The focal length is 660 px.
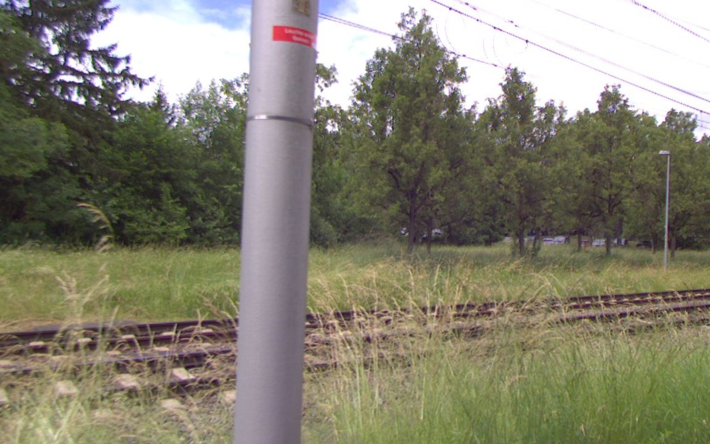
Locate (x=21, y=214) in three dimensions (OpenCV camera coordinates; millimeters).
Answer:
(-13649, -259, 28556)

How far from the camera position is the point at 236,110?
1542 inches

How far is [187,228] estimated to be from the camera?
1254 inches

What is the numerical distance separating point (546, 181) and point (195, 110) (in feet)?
58.1

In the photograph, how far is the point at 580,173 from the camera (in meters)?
36.3

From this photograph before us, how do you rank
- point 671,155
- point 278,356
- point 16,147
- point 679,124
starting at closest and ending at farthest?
1. point 278,356
2. point 16,147
3. point 671,155
4. point 679,124

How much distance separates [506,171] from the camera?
30.0 m

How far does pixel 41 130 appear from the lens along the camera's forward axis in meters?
26.9

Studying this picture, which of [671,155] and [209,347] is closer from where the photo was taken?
[209,347]

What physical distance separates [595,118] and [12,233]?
27.4 meters

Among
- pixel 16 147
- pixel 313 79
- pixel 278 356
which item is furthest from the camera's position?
pixel 16 147

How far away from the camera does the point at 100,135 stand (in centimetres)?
3574

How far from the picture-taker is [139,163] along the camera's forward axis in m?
29.8

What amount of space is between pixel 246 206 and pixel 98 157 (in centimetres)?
742

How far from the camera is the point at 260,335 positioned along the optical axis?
10.7m

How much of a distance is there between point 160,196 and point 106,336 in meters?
21.8

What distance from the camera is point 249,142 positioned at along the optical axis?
3802 centimetres

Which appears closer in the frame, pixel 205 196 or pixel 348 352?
pixel 348 352

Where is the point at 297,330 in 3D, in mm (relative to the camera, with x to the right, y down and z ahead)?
(-962, 1786, 11291)

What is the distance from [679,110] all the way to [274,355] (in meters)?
38.9

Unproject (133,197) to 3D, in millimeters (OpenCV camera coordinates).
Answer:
(-9572, -1005, 29771)

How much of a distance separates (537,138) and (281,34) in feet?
104

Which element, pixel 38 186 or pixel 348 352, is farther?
pixel 38 186
